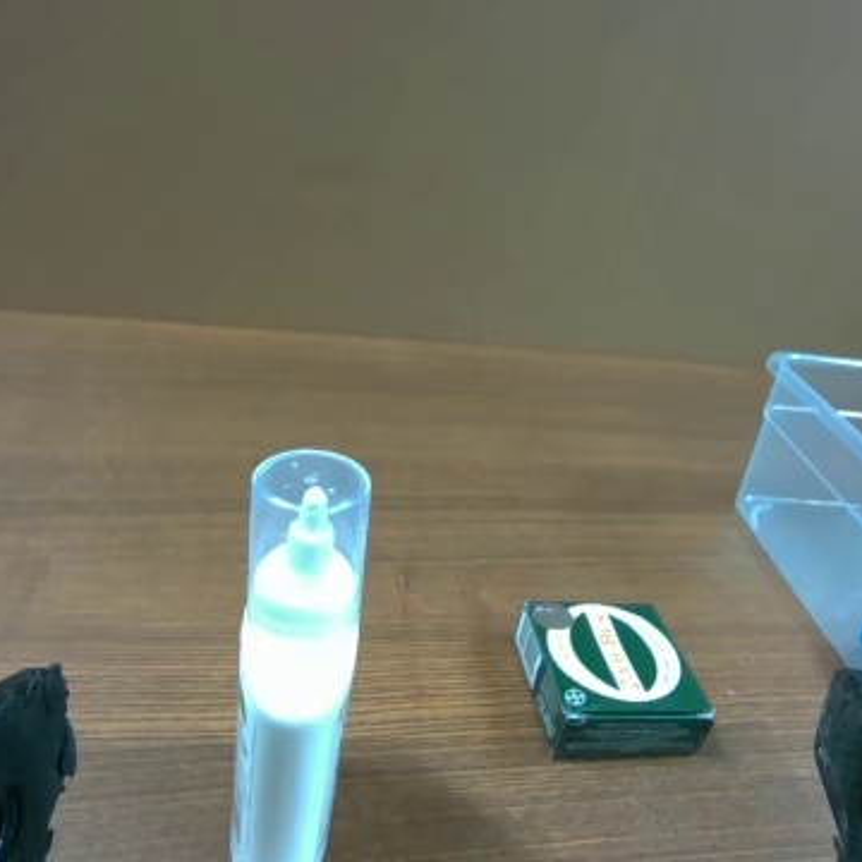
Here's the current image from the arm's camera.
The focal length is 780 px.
To place a caption next to the bottle located at (281, 810) outside the gap between the bottle located at (281, 810) and the gripper, should it sit to the left or right of the bottle located at (281, 810)?
A: right B: left

B: left

Once the photo is flipped top to bottom, which side of the frame holds the green box located at (621, 697), right or left?
A: right B: left

A: right

